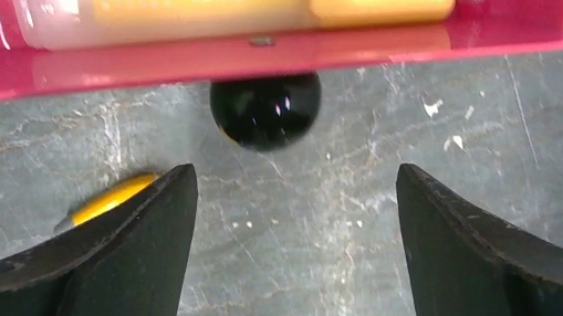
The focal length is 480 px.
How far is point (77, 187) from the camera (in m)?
0.235
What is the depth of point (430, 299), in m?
0.111
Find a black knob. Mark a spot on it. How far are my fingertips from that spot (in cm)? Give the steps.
Where the fingertips would meet: at (296, 177), depth ≈ 14.9 cm
Black knob: at (264, 109), depth ≈ 12.4 cm
Forward = object depth - fingertip depth = 12.4 - 14.9 = -2.5 cm
Right of the fingertips ≈ -0.8 cm
Down from the fingertips ≈ -2.1 cm
Straight-line distance = sqrt(forward^2 + right^2 + down^2) = sqrt((-2.5)^2 + (-0.8)^2 + (-2.1)^2) = 3.4 cm
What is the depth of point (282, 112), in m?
0.125
